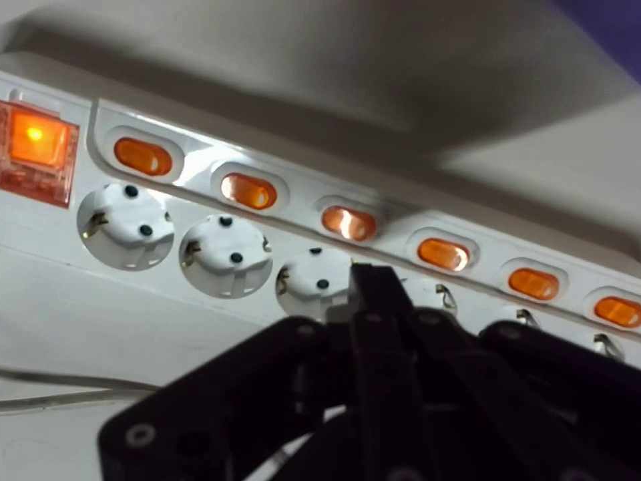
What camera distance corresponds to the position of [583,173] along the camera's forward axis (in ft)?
0.762

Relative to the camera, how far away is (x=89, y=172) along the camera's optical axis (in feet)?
0.596

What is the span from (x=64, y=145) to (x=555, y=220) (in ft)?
0.720

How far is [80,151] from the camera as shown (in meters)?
0.178

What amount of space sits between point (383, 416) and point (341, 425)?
0.037ft

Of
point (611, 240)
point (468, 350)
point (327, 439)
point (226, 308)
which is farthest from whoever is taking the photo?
point (611, 240)

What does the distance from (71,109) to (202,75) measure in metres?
0.056

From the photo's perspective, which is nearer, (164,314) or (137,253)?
(137,253)

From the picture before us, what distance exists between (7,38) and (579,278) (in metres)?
0.260

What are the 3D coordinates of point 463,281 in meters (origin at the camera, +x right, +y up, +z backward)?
(0.060, -0.018, -0.213)

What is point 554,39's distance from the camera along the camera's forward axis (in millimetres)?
205

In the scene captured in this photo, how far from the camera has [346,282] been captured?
8.89 inches

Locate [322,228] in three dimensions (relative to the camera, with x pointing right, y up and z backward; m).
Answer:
(0.001, 0.005, -0.200)

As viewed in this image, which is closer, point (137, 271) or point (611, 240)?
point (137, 271)

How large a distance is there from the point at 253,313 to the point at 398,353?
0.120 m

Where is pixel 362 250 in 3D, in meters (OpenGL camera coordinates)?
(0.017, -0.004, -0.206)

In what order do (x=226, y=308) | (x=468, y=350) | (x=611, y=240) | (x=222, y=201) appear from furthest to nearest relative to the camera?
(x=611, y=240), (x=226, y=308), (x=222, y=201), (x=468, y=350)

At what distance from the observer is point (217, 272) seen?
0.218 meters

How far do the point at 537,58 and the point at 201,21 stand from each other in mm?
138

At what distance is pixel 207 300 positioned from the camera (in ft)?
0.691

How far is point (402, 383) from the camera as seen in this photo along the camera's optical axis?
0.095 meters

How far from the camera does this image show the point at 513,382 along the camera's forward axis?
0.319ft

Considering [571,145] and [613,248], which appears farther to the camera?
[613,248]
